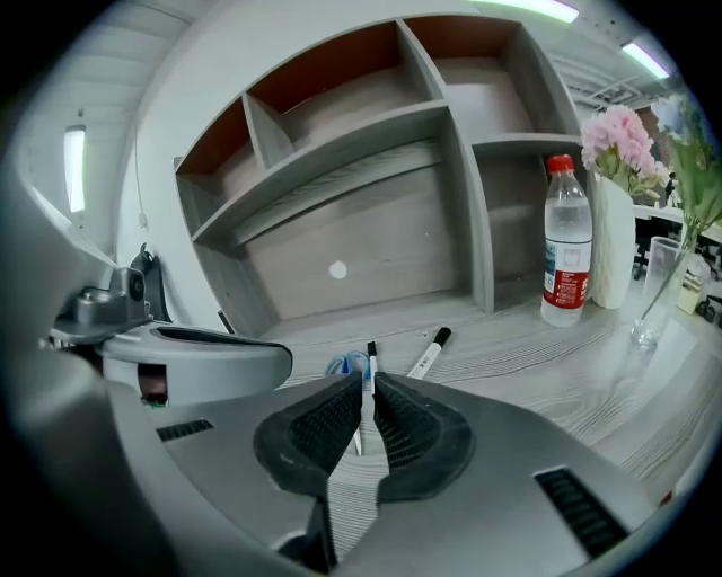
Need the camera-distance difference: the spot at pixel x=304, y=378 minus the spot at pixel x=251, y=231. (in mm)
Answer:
Approximately -157 mm
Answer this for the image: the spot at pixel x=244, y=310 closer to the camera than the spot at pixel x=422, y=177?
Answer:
No
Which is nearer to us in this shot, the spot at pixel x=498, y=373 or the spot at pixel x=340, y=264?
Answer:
The spot at pixel x=498, y=373
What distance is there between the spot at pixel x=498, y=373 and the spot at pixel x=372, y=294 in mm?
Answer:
Approximately 320 mm
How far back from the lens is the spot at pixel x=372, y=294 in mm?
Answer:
Approximately 434 mm
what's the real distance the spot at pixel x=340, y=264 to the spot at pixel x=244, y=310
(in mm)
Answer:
Approximately 329 mm
